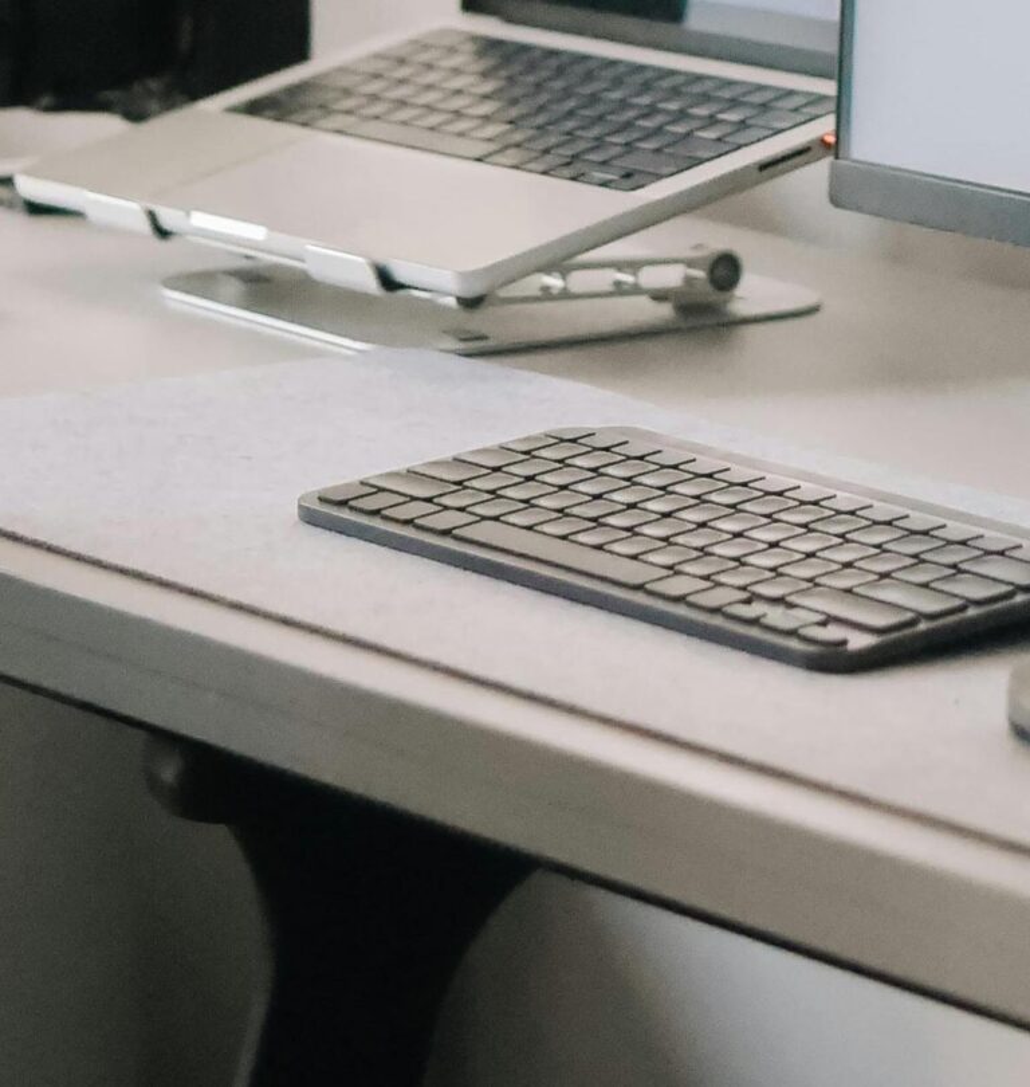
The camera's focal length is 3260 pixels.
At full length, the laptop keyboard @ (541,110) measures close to 0.27 meters.
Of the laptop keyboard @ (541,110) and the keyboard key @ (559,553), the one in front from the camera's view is the keyboard key.
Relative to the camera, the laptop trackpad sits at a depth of 1.38 meters.
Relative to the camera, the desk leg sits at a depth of 1.30 meters.
